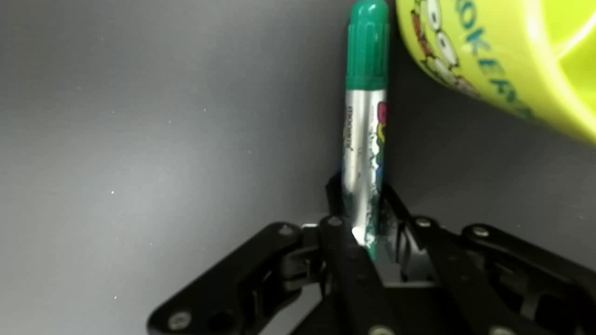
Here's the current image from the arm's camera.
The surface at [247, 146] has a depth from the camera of 16.7 cm.
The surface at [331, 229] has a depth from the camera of 12.3 cm.
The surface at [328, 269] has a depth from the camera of 10.2 cm.
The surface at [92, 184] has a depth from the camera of 17.9 cm.
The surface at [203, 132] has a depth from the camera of 16.5 cm.
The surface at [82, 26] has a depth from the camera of 15.0 cm.
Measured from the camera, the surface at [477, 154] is 16.4 cm away.
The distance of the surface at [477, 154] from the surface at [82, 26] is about 19.0 cm.
